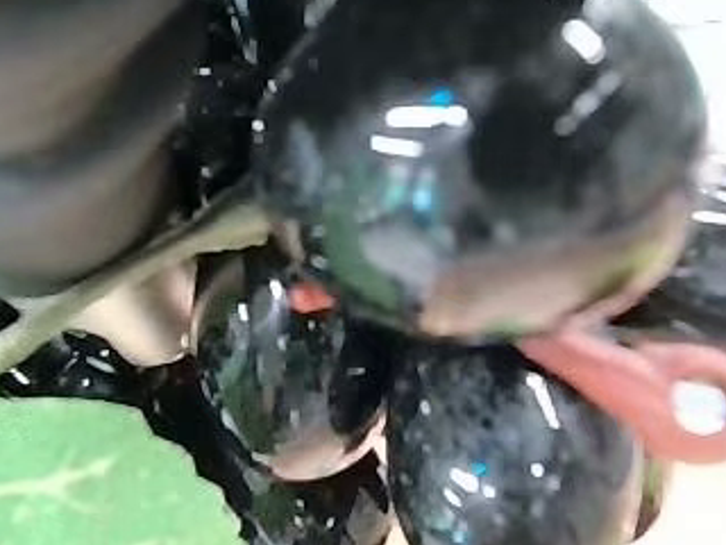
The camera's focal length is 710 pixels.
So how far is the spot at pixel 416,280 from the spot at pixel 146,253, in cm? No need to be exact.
About 3 cm.
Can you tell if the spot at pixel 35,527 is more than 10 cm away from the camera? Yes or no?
No.
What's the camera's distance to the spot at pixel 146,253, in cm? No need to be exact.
Roughly 8 cm.
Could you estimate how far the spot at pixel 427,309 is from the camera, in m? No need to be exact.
Its depth is about 0.07 m.
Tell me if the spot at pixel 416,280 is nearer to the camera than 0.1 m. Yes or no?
Yes.
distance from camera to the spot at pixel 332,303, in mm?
It's about 78 mm away.
